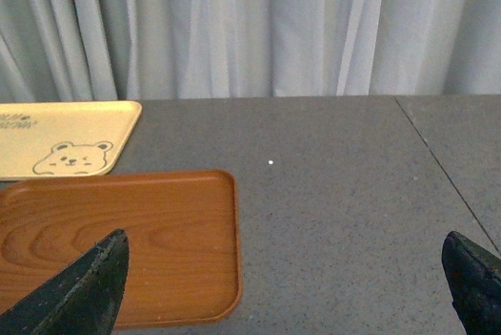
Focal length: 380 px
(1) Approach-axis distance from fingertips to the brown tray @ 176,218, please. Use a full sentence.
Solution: Depth-wise, along the approach, the brown tray @ 176,218 lies in front of the fingers by 11.0 inches.
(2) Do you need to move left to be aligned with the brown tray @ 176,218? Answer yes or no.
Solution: Yes
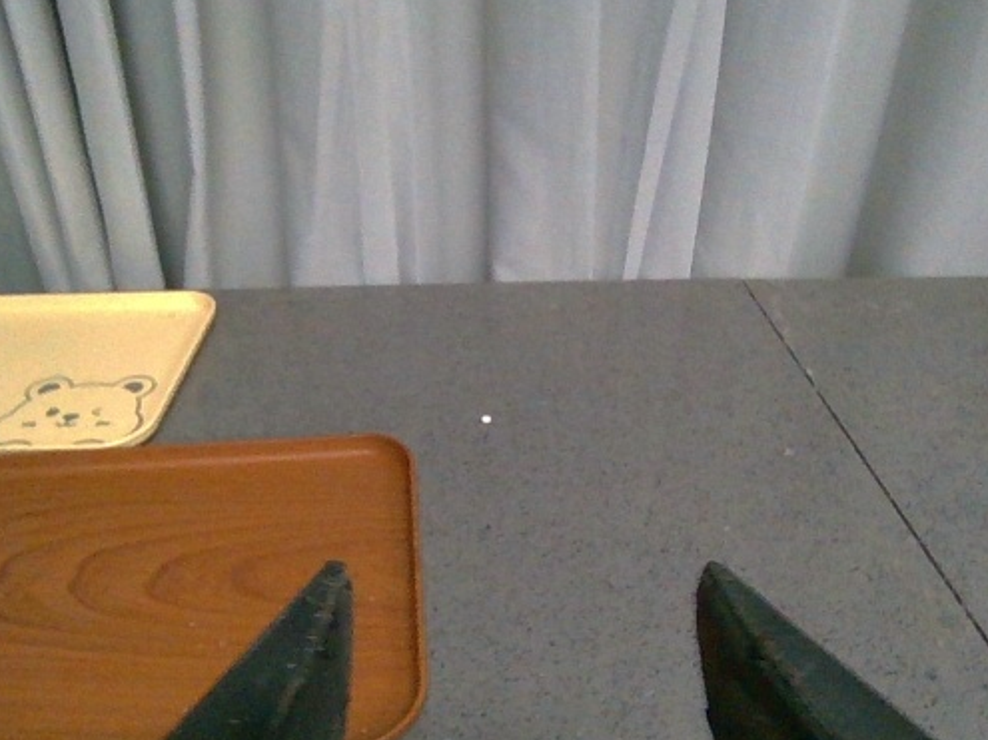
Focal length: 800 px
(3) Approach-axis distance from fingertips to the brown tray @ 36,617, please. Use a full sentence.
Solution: Depth-wise, along the approach, the brown tray @ 36,617 lies in front of the fingers by 8.7 inches.
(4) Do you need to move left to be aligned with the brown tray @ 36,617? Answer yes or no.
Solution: Yes
